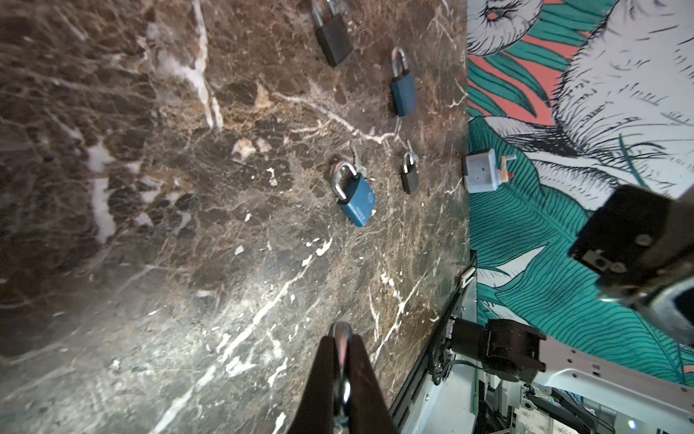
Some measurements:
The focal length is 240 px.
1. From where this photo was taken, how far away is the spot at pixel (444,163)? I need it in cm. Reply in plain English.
Relative to the camera, the spot at pixel (444,163) sits at a depth of 46.9 centimeters.
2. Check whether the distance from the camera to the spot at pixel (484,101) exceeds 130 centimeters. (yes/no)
no
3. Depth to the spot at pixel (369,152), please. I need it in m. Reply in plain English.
Measured from the camera, the spot at pixel (369,152) is 0.265 meters away.
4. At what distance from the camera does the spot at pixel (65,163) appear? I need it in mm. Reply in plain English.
The camera is separated from the spot at pixel (65,163) by 96 millimeters.
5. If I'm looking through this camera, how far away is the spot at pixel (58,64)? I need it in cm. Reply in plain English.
Looking through the camera, the spot at pixel (58,64) is about 9.4 centimeters away.
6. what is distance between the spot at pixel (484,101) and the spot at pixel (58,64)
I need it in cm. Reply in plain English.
The distance separating the spot at pixel (484,101) and the spot at pixel (58,64) is roughly 75.9 centimeters.
